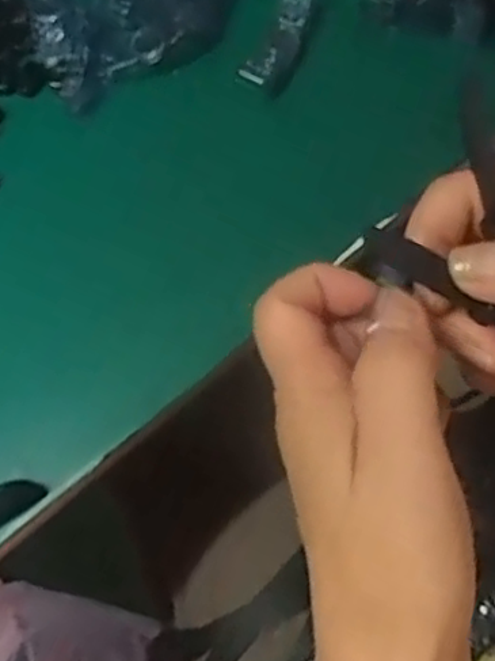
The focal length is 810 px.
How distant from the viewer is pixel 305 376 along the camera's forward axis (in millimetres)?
250

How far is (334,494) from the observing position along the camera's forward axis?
0.765ft

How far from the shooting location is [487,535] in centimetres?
40.6

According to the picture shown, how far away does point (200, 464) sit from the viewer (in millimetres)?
451

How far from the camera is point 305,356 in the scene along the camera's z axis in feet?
0.829

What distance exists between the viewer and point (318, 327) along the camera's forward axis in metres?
0.261

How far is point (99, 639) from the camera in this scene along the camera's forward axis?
63.7 centimetres

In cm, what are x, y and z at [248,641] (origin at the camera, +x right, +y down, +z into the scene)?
(0.2, 14.0, 42.4)

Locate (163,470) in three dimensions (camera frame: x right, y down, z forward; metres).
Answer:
(-0.042, 0.068, 0.455)

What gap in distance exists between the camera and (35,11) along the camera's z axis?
0.382m

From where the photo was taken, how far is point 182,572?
44.8cm

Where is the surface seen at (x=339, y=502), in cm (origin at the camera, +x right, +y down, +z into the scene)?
(2.5, 4.4, 23.1)
